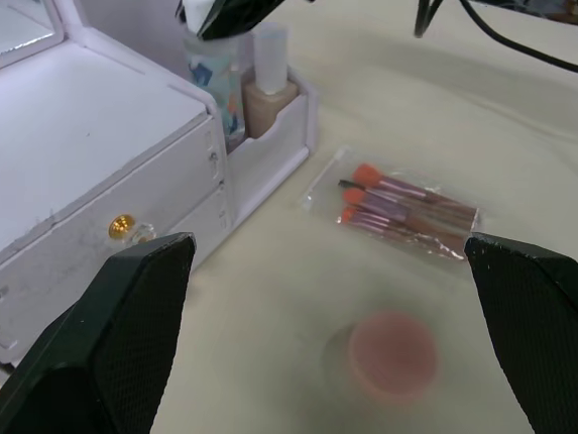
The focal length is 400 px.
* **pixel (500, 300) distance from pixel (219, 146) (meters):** 0.186
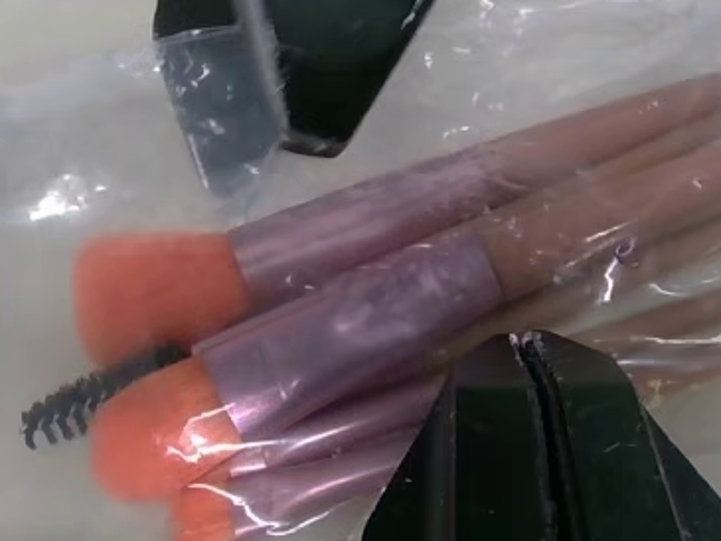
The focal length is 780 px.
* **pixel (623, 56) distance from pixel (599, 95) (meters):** 0.012
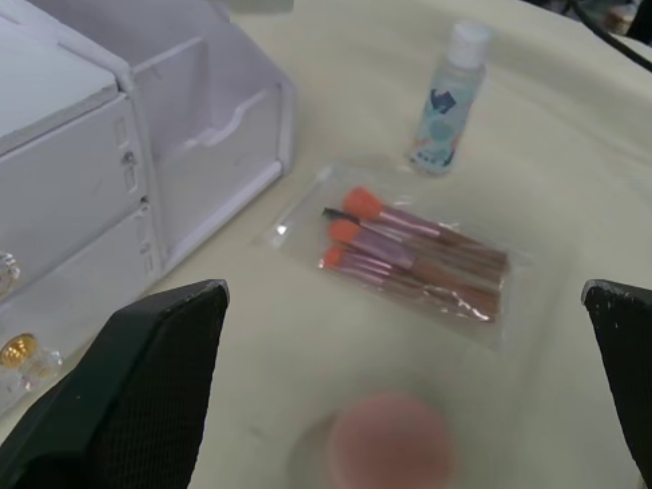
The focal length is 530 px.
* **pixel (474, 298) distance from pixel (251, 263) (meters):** 0.131
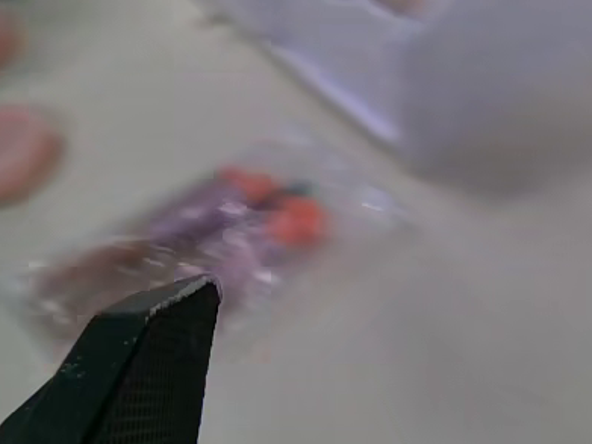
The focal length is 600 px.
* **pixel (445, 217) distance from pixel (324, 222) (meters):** 0.050
